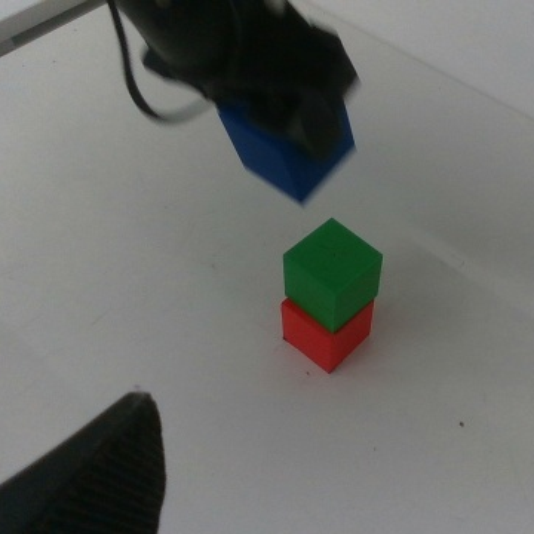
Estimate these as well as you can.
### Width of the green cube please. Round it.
about 7 centimetres

